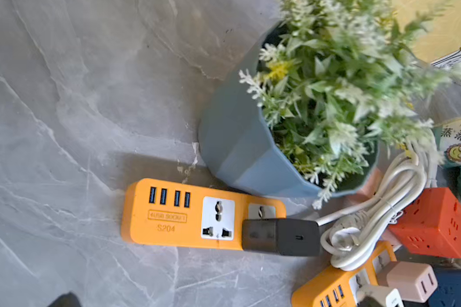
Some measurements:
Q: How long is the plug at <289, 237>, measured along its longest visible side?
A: 65 mm
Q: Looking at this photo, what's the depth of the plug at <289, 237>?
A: 238 mm
